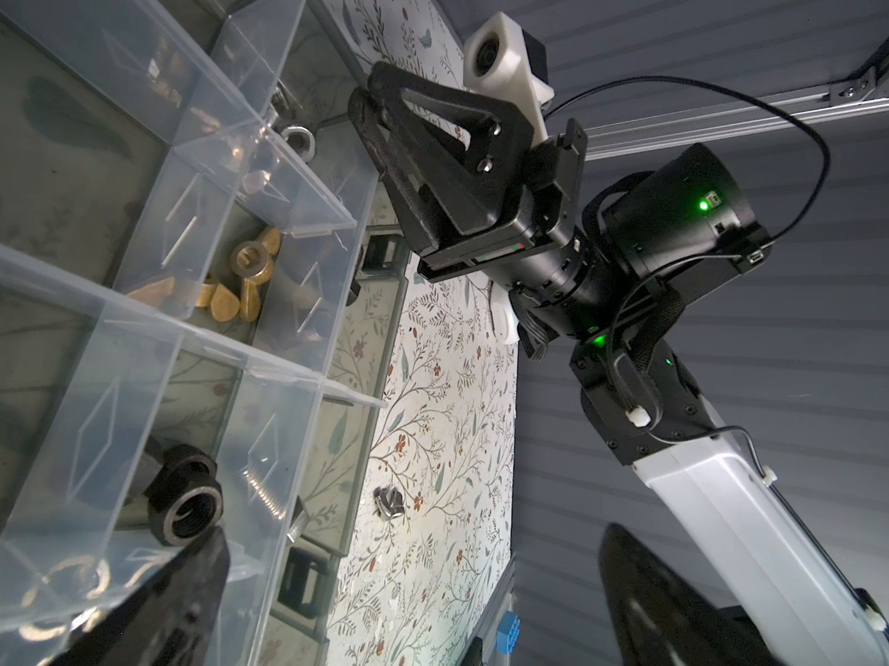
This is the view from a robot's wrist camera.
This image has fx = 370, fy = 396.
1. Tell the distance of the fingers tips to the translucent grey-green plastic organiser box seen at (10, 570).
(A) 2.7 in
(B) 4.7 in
B
